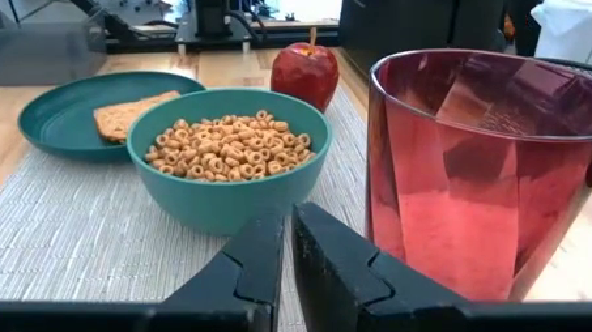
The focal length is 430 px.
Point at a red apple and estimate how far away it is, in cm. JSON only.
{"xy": [303, 71], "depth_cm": 43.3}
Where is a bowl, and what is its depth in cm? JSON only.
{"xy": [214, 207], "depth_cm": 26.7}
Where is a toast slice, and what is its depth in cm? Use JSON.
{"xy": [115, 116], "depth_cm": 45.9}
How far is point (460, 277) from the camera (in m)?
0.17
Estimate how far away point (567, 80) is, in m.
0.17
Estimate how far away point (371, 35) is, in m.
0.55
